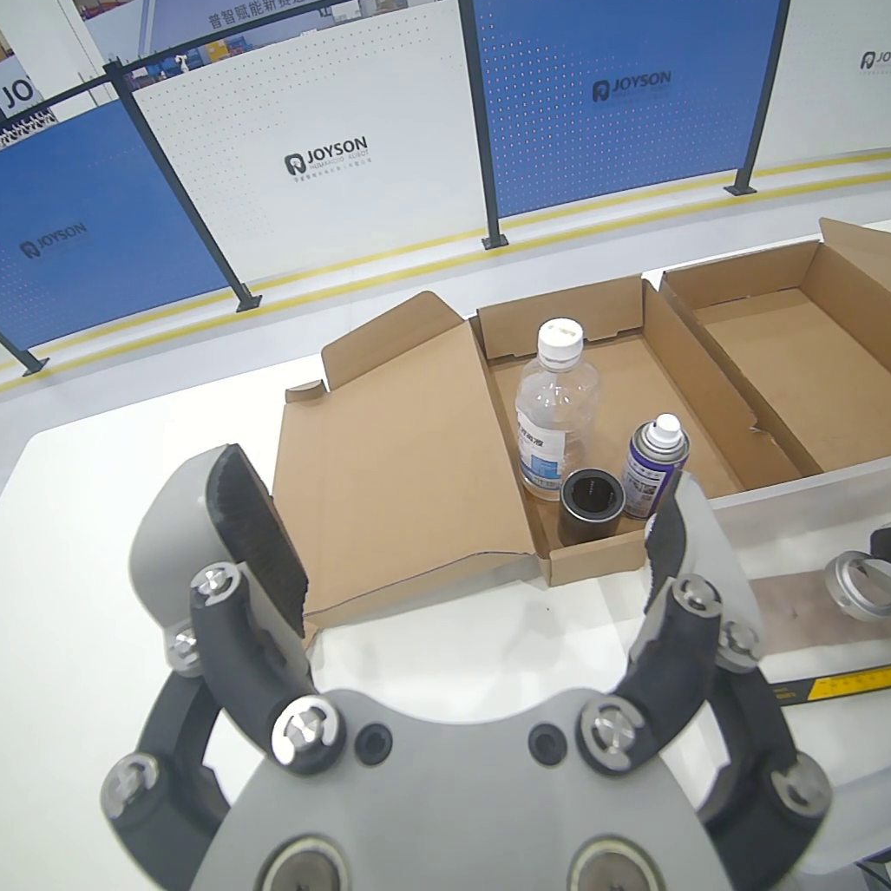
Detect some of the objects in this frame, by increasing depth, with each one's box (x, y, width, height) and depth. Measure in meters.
1. clear plastic bottle: [515, 318, 84, 183], 0.299 m
2. spray can: [622, 413, 68, 106], 0.309 m
3. black cylindrical container: [558, 468, 67, 78], 0.343 m
4. open cardboard box: [273, 276, 525, 350], 0.414 m

